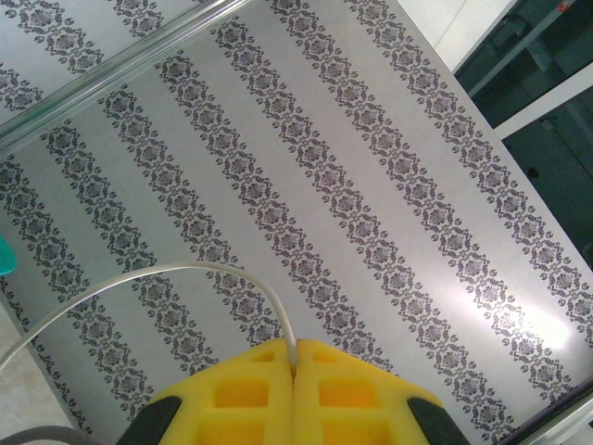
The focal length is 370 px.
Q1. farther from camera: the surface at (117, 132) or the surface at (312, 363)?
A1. Looks like the surface at (117, 132).

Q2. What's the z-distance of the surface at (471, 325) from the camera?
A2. 690 millimetres, roughly.

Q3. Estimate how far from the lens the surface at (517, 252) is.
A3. It's roughly 698 millimetres from the lens.

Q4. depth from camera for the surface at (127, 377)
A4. Roughly 683 millimetres.

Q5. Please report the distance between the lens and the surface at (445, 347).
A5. That's 687 millimetres.

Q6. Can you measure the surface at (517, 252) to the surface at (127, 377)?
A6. Straight line: 783 millimetres.

